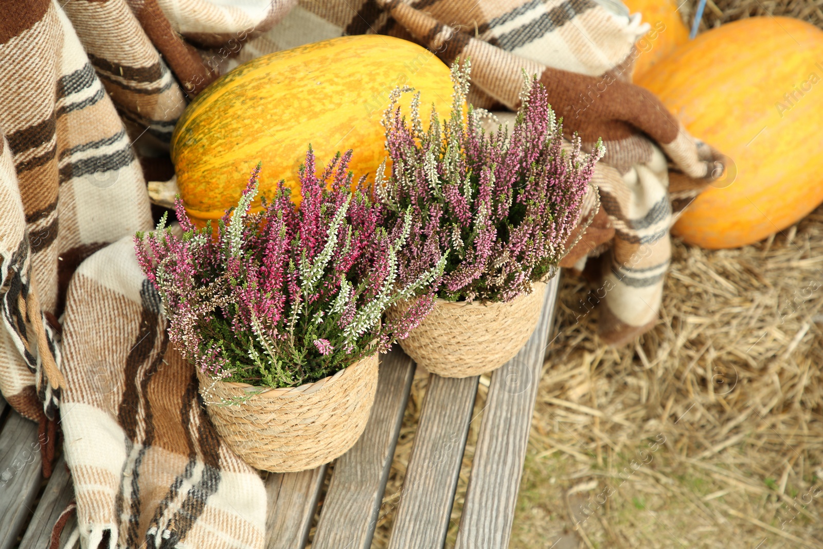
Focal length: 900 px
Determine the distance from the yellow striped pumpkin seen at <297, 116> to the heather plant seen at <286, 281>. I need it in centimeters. 23.4
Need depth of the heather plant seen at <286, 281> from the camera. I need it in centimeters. 82.4
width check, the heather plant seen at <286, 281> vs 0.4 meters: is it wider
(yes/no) no
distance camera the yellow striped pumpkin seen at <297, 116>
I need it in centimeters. 97.6
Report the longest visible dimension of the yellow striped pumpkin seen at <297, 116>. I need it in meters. 0.308
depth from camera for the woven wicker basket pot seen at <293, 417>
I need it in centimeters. 82.6
